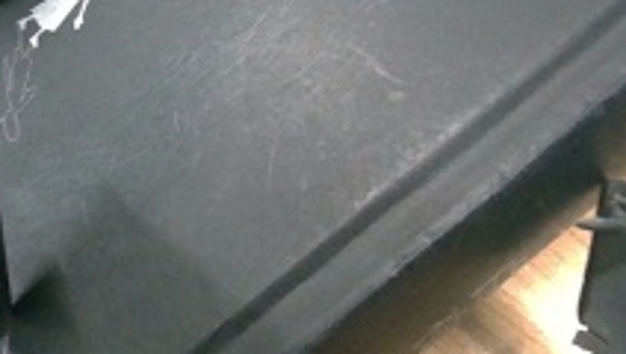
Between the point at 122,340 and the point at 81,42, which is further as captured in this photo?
the point at 81,42

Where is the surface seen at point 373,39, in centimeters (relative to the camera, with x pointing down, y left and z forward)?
(-2.1, -0.9, 9.7)

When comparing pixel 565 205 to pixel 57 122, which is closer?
pixel 565 205

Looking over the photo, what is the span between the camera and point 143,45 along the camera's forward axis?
0.108 meters

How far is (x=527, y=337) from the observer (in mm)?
144

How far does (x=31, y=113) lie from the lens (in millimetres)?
107

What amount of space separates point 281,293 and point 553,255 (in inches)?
3.56

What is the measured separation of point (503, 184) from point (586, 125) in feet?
0.039

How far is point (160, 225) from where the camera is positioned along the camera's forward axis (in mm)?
83

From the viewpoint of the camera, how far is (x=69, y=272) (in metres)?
0.083

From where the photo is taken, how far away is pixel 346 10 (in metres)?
0.100

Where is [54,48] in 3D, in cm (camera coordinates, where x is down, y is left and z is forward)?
(-2.4, 4.8, 11.3)

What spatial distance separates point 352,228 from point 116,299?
3.2 cm

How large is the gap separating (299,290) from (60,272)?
3.2 centimetres

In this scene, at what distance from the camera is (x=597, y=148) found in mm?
80

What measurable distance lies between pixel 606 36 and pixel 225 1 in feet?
0.188

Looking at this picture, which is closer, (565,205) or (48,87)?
(565,205)

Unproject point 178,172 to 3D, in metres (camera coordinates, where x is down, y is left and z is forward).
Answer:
(-0.001, 0.020, 0.096)

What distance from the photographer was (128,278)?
0.265 feet

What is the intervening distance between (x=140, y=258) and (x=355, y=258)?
2.8 cm

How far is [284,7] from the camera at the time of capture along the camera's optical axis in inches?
4.07
